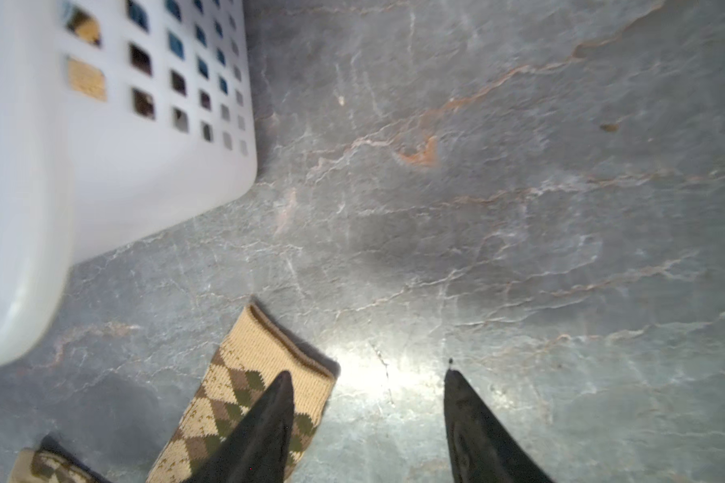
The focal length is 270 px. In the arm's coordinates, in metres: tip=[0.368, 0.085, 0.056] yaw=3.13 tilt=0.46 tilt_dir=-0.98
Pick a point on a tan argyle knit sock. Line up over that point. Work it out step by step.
Tan argyle knit sock: at (255, 353)
Spot straight below the gripper: (391, 335)
Error right in the picture ≈ -0.082 m
Error up in the picture ≈ -0.021 m
Picture right, in the arm's axes = (cos(yaw), sin(yaw)) = (cos(3.13), sin(3.13)) = (-1.000, 0.012)
Picture up, in the arm's axes = (-sin(yaw), cos(yaw)) = (-0.012, -1.000)
Move = error right × picture right + error up × picture up = -0.082 × (-1.000, 0.012) + (-0.021) × (-0.012, -1.000) = (0.082, 0.020) m
New position = tip + move = (0.368, 0.085) + (0.082, 0.020) = (0.450, 0.105) m
Length of the move = √(0.082² + 0.020²) = 0.084 m
Lined up already (within 0.02 m)? 0.084 ≥ 0.02, so no
